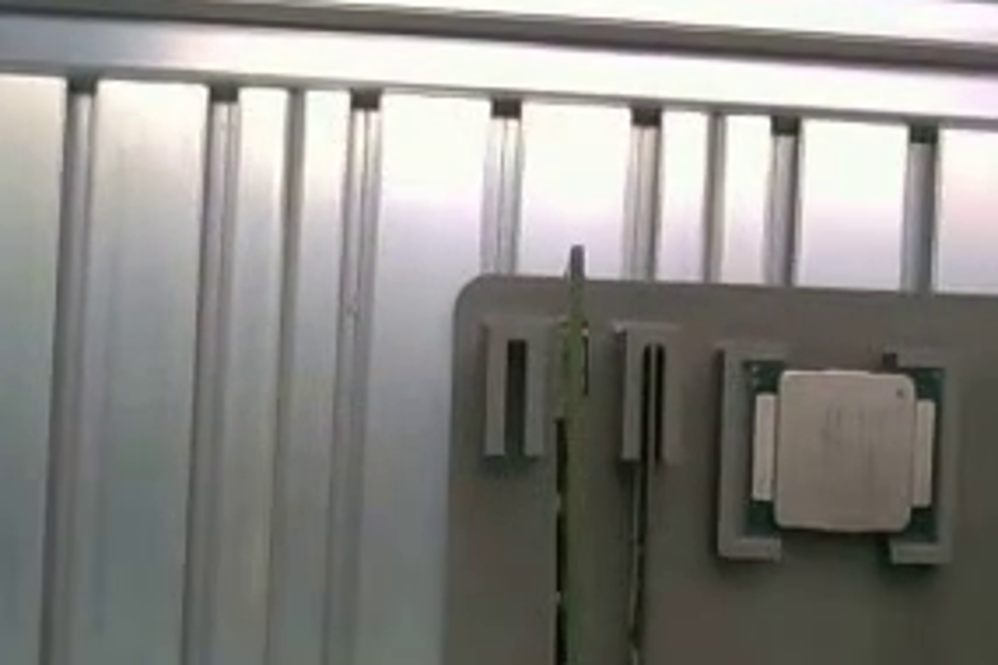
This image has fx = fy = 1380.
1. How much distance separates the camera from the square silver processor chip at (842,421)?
37.3 centimeters.
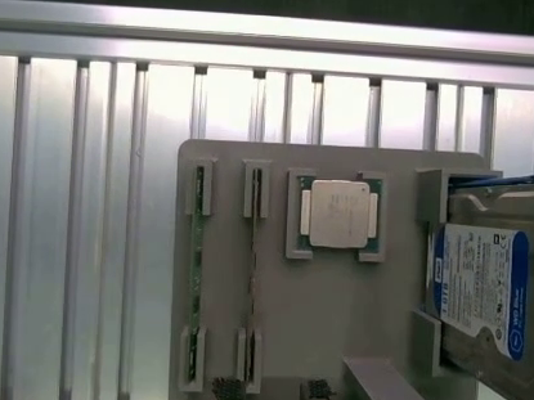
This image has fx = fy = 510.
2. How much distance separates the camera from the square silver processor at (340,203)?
32.5 centimeters.
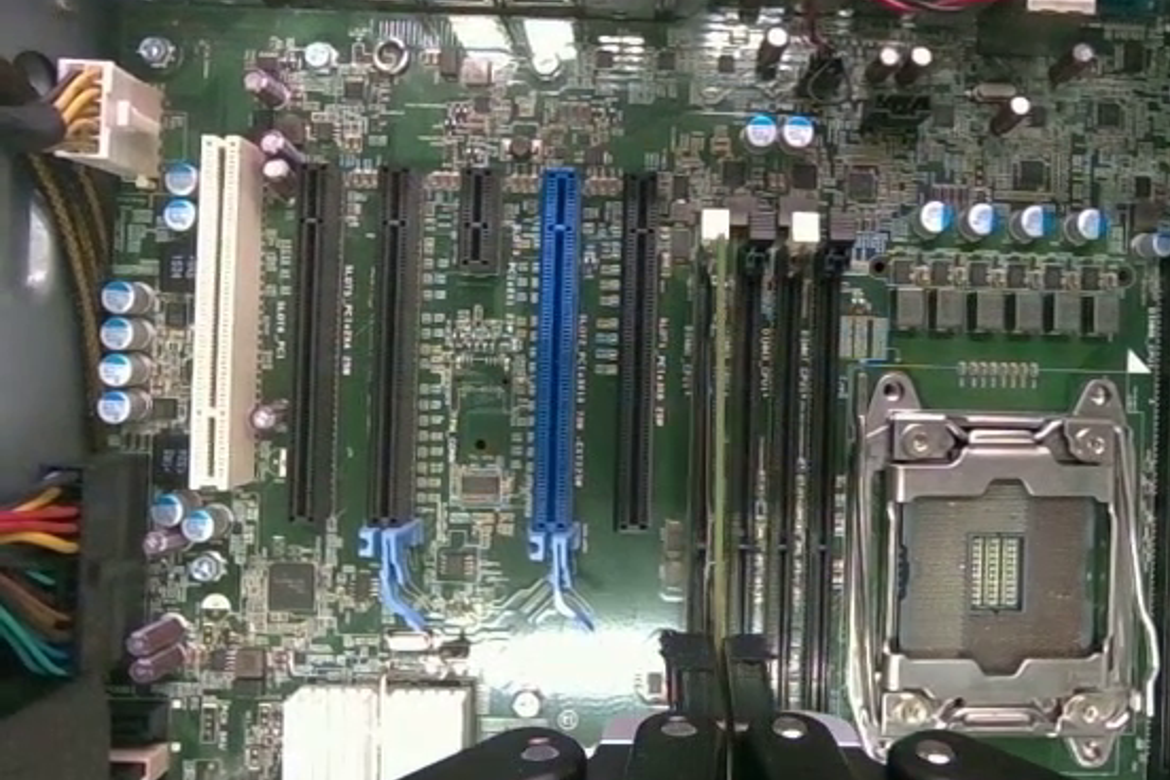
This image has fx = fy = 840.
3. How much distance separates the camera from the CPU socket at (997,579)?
22.2 centimeters.
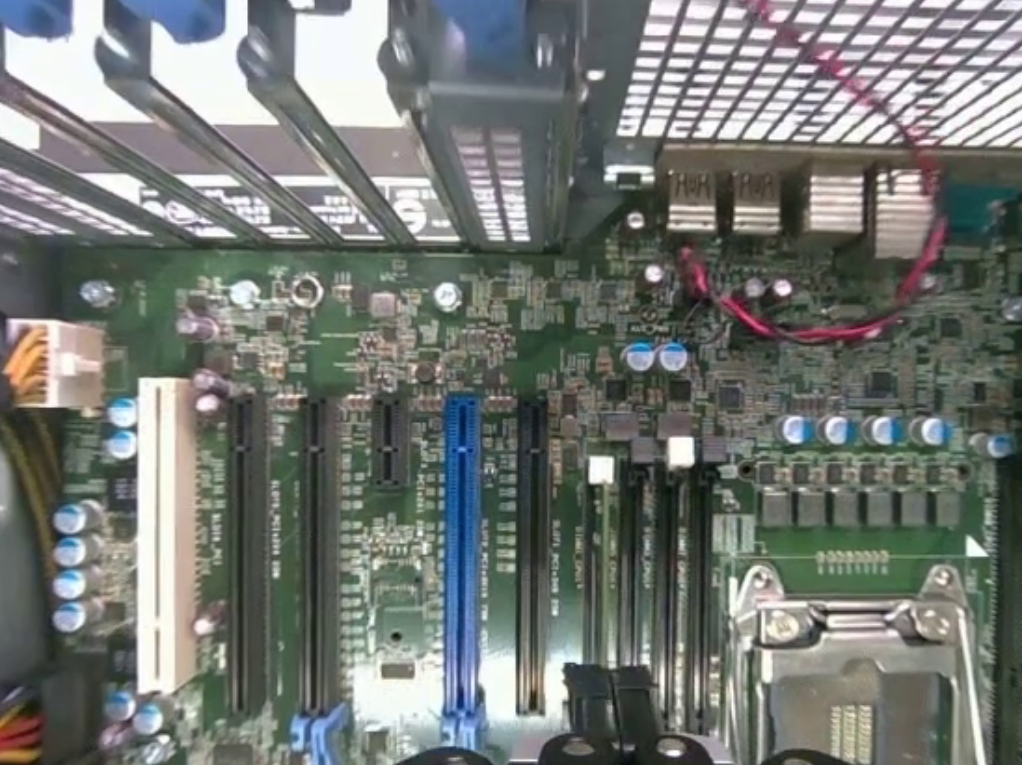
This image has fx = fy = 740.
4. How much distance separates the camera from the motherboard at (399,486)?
21.6 centimeters.
